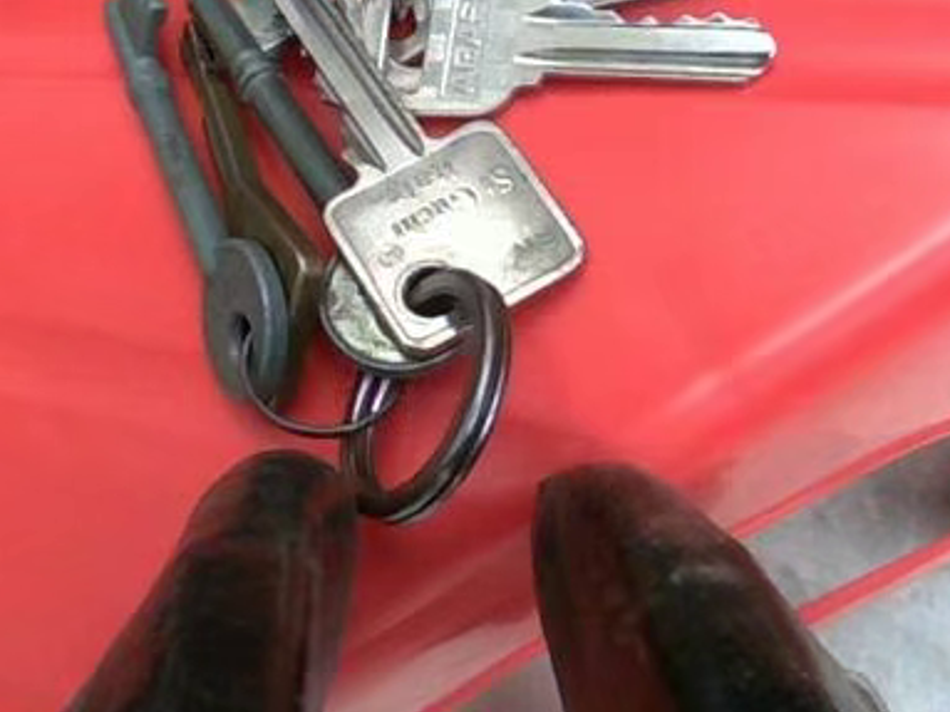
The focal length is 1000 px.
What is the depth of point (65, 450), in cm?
13.5
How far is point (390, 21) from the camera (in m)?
0.123
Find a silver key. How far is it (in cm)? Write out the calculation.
Location: (492, 45)
Endpoints: (427, 35), (770, 35)
Size in pixels = 770 - 427 = 343 px
Actual size ≈ 3.9 cm
Depth = focal length · actual size / size in pixels = 1000 · 3.9 / 343 = 11.4 cm
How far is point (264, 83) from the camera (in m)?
0.126
